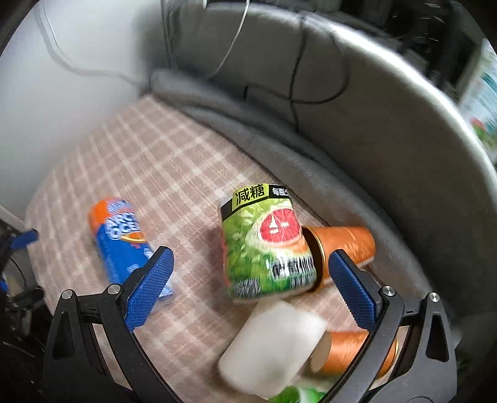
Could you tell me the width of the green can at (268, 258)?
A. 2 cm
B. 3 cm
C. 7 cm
C. 7 cm

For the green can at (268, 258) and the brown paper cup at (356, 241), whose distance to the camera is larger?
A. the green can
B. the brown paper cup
B. the brown paper cup

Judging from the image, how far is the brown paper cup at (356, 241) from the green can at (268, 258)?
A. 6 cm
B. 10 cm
B. 10 cm

